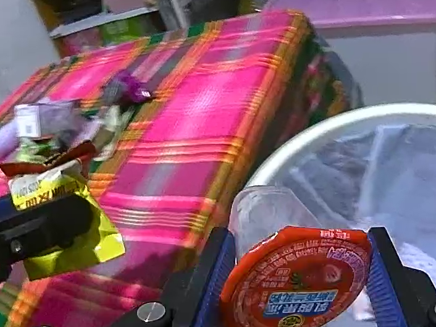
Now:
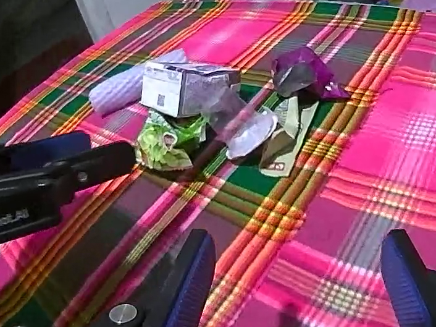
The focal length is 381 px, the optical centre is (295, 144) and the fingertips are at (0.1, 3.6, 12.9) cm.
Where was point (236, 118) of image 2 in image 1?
[75, 128]
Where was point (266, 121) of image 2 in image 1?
[95, 126]
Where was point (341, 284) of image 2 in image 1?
[135, 209]
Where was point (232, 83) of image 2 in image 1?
[75, 108]
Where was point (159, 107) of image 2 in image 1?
[28, 134]
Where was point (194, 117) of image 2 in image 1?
[51, 136]
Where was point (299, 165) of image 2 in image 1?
[119, 149]
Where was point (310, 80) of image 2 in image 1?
[122, 91]
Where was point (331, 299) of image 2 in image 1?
[129, 219]
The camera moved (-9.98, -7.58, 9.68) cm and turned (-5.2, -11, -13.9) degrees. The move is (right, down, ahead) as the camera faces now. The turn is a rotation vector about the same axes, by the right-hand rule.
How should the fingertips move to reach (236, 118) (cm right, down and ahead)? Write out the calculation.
Same point in image 1: (75, 128)
Lens distortion: too large to triangulate
Depth ≈ 27.9 cm
Right of the camera = (x - centre x) * depth / focal length = (236 - 295) * 27.9 / 381 = -4.3 cm
Down from the camera = (y - centre y) * depth / focal length = (118 - 144) * 27.9 / 381 = -1.9 cm
From the fingertips = (right, down, depth) - fingertips = (-4.3, -1.9, 27.9) - (0.1, 3.6, 12.9) = (-4.4, -5.5, 15.0) cm
Between the fingers? no
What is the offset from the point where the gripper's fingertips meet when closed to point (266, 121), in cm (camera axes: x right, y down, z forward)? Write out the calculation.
Same point in image 1: (95, 126)
Lens distortion: too large to triangulate
Depth ≈ 27.6 cm
Right of the camera = (x - centre x) * depth / focal length = (266 - 295) * 27.6 / 381 = -2.1 cm
Down from the camera = (y - centre y) * depth / focal length = (121 - 144) * 27.6 / 381 = -1.7 cm
From the fingertips = (right, down, depth) - fingertips = (-2.1, -1.7, 27.6) - (0.1, 3.6, 12.9) = (-2.2, -5.3, 14.7) cm
Between the fingers? no
